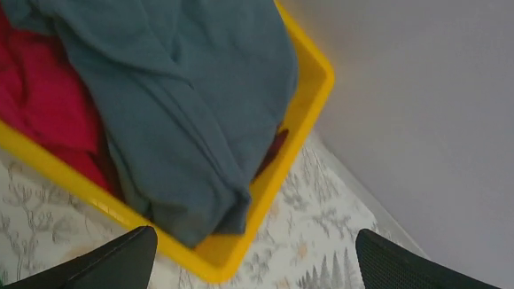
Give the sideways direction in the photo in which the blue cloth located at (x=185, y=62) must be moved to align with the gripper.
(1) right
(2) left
(1)
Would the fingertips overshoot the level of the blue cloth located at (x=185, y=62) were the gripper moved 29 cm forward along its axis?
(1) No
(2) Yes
(2)
